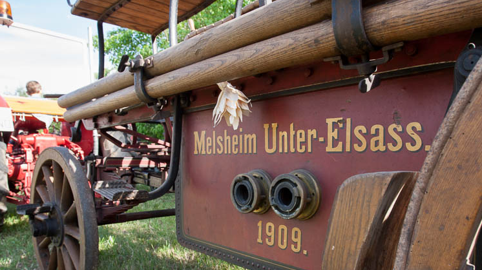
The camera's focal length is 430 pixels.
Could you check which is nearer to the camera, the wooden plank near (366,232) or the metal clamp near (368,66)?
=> wooden plank
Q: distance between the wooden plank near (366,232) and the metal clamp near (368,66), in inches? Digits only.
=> 16.2
